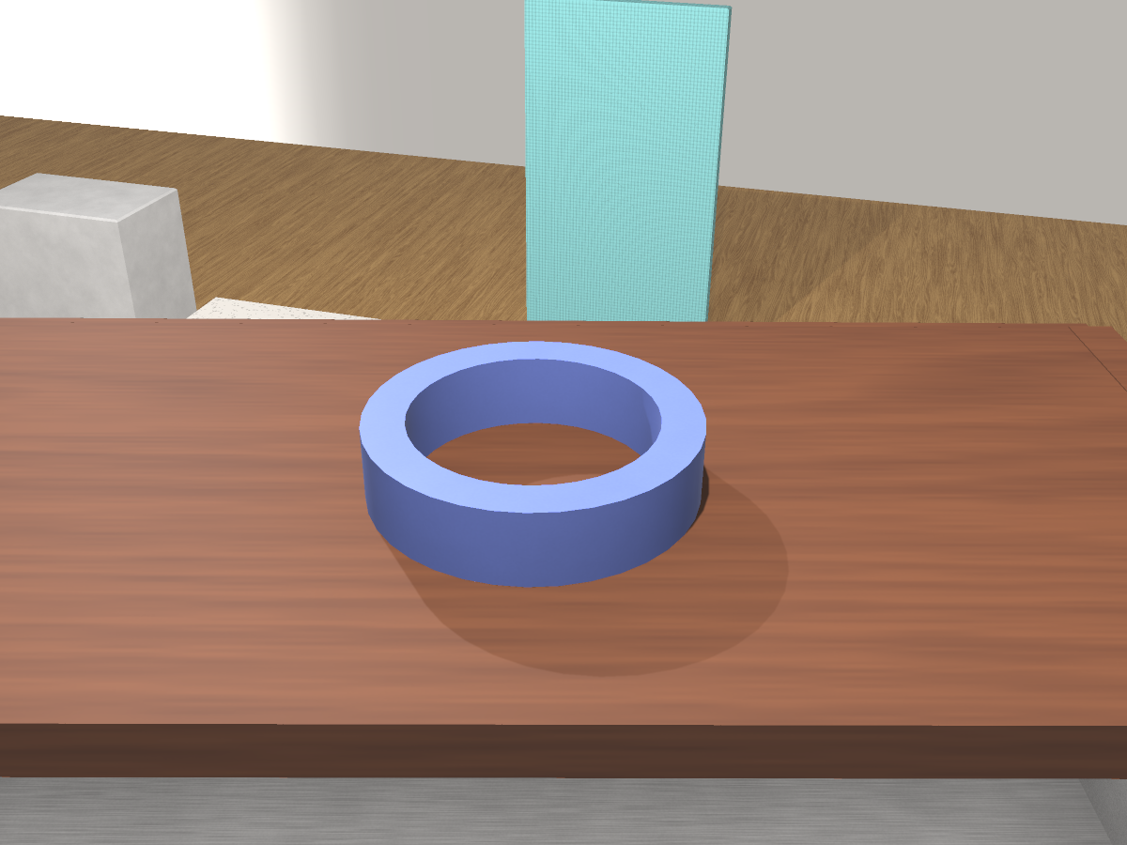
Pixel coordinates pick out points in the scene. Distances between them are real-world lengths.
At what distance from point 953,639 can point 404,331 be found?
24.1 centimetres

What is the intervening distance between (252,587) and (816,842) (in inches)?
8.06

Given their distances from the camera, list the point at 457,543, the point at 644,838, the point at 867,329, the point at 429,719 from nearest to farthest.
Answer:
the point at 429,719
the point at 457,543
the point at 644,838
the point at 867,329

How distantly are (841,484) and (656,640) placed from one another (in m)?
0.096

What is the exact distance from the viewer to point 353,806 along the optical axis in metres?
0.395

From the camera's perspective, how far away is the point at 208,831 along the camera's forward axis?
385 millimetres

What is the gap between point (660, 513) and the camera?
1.044 ft

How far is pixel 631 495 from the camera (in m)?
0.308

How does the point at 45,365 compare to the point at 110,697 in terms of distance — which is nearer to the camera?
the point at 110,697

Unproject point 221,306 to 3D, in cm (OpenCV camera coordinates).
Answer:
(-40.7, -13.8, 138.2)

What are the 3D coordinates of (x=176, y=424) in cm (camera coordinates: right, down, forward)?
(-12.9, 0.1, 38.7)

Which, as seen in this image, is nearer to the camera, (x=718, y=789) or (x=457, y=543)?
(x=457, y=543)

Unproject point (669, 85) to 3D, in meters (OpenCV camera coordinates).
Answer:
(0.242, -0.770, 2.660)

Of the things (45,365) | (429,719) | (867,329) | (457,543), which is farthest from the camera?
(867,329)

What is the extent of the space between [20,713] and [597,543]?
14.5cm

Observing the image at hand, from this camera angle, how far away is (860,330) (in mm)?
456

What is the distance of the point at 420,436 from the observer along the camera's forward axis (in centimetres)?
36.3

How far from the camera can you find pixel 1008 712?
10.74 inches

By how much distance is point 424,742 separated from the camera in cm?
27.0

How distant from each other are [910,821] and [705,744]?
0.517 feet

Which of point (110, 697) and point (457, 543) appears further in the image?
point (457, 543)

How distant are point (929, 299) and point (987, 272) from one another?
12.92 inches

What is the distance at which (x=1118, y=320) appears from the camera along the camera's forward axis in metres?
3.373
